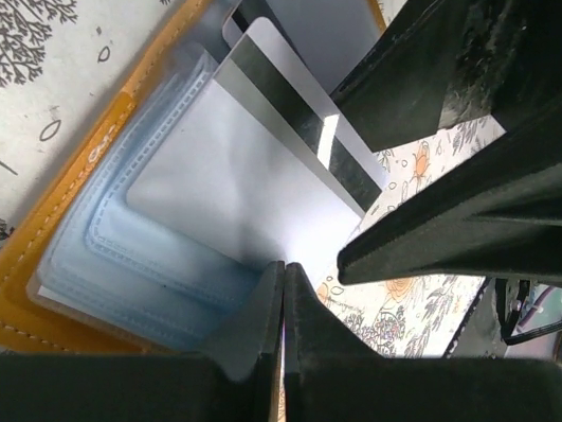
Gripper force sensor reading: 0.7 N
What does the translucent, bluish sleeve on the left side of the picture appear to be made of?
The sleeve appears to be made of clear, flexible plastic.
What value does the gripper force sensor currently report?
0.7 N
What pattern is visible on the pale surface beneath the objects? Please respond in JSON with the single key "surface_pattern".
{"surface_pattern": "floral"}
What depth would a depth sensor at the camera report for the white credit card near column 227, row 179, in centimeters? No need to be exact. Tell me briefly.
It's 12 cm away.
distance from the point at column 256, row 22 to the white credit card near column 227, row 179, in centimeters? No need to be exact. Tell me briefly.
4 cm or so.
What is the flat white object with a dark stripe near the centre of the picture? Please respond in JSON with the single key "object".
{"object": "card with a magnetic stripe"}
